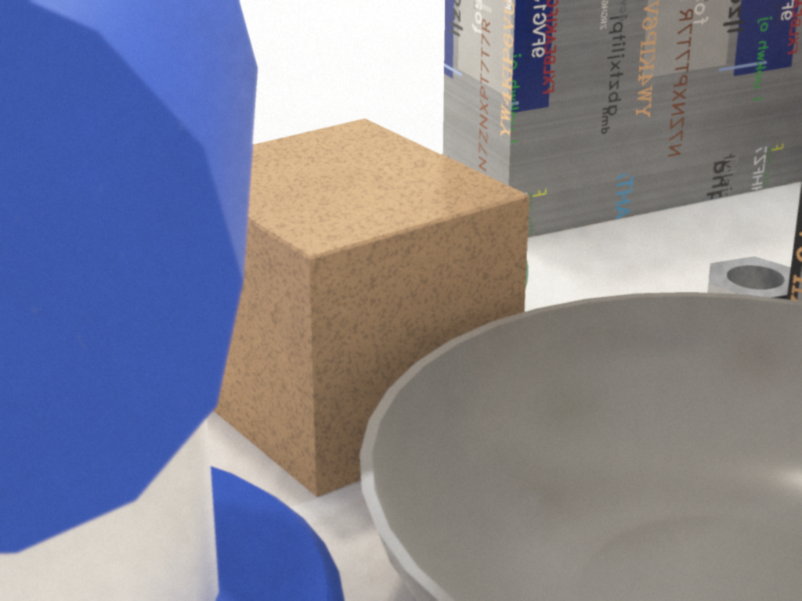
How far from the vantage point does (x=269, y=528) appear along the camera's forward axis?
36.1 centimetres

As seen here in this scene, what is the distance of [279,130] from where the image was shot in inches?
28.38

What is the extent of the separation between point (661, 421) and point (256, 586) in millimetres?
153

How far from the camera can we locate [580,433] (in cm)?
43.7

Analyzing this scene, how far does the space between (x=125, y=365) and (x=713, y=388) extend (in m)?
0.245

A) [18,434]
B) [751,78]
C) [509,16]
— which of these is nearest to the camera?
[18,434]

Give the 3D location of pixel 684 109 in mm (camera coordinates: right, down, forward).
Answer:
(116, -79, 613)

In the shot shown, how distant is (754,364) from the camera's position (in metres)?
0.447

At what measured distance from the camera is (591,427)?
43.9 cm

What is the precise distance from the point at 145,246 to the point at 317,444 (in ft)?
0.648

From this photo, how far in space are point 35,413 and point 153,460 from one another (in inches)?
0.84

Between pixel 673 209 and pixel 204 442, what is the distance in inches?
14.08

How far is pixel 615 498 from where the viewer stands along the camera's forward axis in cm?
42.7

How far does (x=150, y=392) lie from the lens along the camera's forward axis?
0.817ft

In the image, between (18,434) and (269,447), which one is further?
(269,447)

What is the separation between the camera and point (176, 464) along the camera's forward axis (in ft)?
0.986

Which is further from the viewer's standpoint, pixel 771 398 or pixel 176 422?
pixel 771 398

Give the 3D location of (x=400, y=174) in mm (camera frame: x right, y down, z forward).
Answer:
(0, -39, 456)

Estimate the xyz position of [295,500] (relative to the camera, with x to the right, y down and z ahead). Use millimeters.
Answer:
(-31, 58, 435)

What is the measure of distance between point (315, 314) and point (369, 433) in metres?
0.046

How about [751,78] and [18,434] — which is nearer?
[18,434]

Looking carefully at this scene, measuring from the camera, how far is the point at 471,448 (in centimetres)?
41.6

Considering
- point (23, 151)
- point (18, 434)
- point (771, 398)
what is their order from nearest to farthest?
point (23, 151) → point (18, 434) → point (771, 398)
